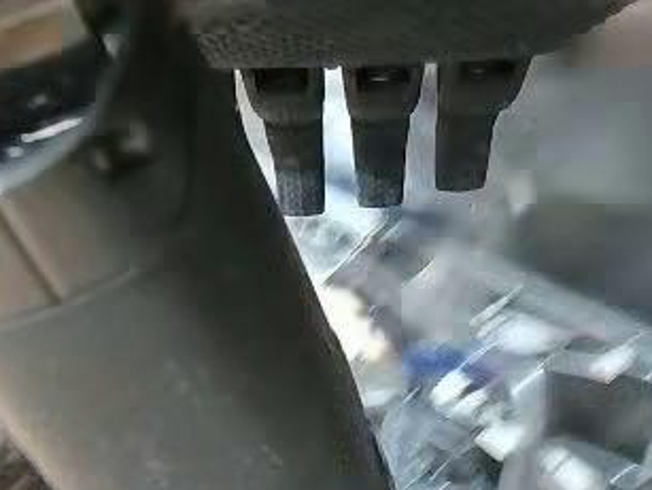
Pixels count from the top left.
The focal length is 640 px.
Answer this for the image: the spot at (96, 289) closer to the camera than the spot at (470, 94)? yes
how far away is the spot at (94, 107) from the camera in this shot 5.0 centimeters
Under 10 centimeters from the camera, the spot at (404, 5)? yes
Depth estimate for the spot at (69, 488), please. 6.7 centimeters
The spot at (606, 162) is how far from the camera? 21.2 centimeters
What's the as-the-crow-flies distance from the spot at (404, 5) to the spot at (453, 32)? 0.8 centimeters
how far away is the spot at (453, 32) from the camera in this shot 6.6 centimeters
